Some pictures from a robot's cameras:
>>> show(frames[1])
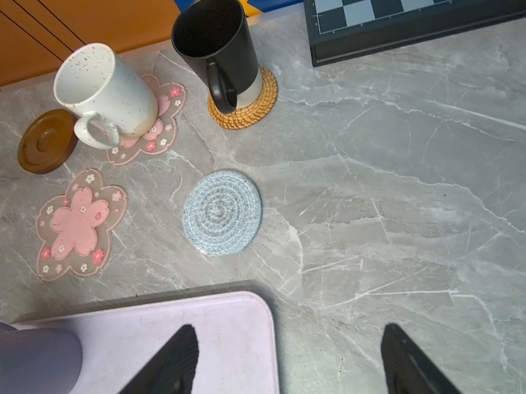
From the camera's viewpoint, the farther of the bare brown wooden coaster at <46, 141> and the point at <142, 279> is the bare brown wooden coaster at <46, 141>.
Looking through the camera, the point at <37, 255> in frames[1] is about 41cm away.
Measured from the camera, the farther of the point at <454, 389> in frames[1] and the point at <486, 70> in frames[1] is the point at <486, 70> in frames[1].
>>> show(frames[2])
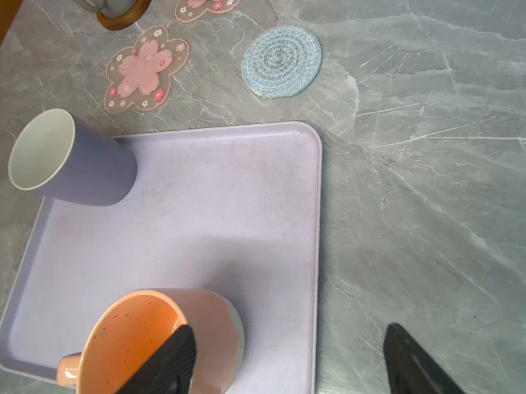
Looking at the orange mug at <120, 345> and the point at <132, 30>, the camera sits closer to the orange mug at <120, 345>.
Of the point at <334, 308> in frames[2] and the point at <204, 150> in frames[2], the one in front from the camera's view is the point at <334, 308> in frames[2].
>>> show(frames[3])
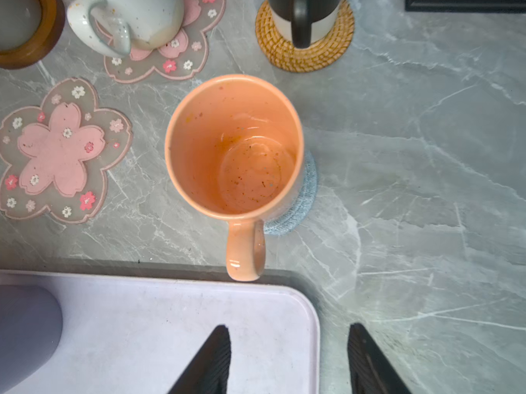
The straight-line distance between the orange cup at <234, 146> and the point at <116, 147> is 13cm.
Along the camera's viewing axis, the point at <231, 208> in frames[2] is 29cm out.
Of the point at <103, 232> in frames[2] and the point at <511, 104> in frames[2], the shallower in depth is the point at <511, 104> in frames[2].
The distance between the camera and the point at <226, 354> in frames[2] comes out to 21cm.
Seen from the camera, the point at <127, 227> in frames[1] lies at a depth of 38cm.
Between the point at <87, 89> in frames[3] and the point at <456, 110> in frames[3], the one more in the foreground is the point at <456, 110> in frames[3].
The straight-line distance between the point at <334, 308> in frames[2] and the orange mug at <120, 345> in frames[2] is 17cm.
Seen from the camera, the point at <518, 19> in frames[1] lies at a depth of 29cm.
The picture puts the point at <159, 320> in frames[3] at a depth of 26cm.
